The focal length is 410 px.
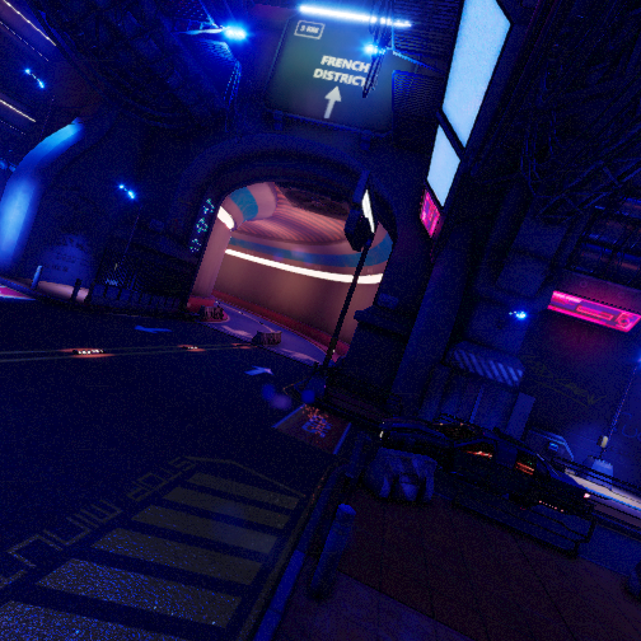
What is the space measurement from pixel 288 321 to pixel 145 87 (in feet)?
128

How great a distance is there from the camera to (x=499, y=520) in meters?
9.74

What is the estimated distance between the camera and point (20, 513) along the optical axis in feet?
14.8

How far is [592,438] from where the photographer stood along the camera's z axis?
20.4 m

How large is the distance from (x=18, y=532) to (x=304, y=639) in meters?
3.26

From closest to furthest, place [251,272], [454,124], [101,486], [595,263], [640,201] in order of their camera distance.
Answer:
[101,486] < [454,124] < [640,201] < [595,263] < [251,272]

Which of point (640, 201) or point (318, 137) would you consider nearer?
point (640, 201)

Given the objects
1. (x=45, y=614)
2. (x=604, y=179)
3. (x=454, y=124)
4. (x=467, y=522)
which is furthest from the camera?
(x=604, y=179)

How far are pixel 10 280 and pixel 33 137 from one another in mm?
12070

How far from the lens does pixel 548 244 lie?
17.2 metres

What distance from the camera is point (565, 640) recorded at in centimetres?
594

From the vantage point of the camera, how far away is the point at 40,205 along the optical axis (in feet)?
61.0

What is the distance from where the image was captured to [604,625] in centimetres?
679

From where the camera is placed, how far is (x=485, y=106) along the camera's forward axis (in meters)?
8.70

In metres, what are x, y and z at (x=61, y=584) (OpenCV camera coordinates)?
(-2.55, 2.59, 3.84)

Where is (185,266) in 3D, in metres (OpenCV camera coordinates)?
(-9.09, -3.61, 26.43)

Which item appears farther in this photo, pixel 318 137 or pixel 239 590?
pixel 318 137

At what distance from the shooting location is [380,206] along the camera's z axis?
24.1 metres

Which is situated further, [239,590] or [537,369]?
[537,369]

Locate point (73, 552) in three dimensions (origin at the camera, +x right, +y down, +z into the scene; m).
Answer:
(-2.71, 2.53, 4.27)

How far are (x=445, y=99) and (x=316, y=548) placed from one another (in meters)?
10.6

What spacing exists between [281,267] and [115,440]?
55298 millimetres

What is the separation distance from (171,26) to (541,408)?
2400cm
